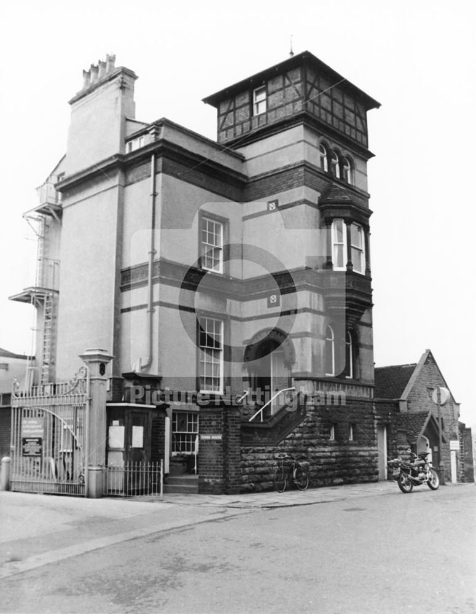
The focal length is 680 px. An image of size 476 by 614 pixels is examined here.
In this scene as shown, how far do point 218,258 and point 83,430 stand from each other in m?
8.86

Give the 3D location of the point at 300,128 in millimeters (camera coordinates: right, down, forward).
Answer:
(2171, -6184, 23516)

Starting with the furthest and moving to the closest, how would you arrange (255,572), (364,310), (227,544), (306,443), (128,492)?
(364,310) → (306,443) → (128,492) → (227,544) → (255,572)

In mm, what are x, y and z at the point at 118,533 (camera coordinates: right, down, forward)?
(-1929, 3656, 10930)

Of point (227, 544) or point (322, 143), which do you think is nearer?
point (227, 544)

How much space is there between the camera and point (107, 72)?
79.5 feet

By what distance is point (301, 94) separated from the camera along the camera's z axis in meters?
23.8

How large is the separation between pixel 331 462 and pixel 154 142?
11491mm

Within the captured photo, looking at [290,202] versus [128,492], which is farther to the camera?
[290,202]

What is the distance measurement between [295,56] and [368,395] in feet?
40.2

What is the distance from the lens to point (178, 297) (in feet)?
69.8

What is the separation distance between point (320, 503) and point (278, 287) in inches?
366

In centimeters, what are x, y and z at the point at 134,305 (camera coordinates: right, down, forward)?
(-325, -5, 2138)

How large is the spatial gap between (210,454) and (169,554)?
303 inches

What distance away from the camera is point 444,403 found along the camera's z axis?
3344cm

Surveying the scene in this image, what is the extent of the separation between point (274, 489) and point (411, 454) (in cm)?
868

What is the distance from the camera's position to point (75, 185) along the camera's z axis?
80.4 ft

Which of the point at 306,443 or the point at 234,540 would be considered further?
the point at 306,443

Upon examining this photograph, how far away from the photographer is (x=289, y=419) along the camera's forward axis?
20.1m

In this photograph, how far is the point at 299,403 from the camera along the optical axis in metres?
20.6

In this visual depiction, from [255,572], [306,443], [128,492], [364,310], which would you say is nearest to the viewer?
[255,572]

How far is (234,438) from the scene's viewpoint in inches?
672

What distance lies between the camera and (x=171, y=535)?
10.7 meters
